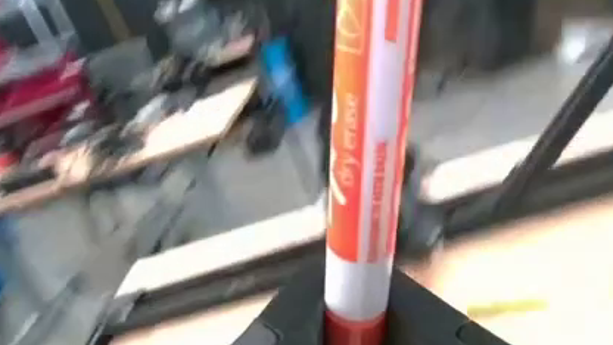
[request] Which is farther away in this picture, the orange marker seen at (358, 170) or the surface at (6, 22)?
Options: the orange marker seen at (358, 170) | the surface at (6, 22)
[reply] the surface at (6, 22)
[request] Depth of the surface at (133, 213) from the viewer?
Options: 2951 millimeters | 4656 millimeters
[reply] 2951 millimeters
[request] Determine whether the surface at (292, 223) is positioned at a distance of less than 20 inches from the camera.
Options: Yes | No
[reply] No
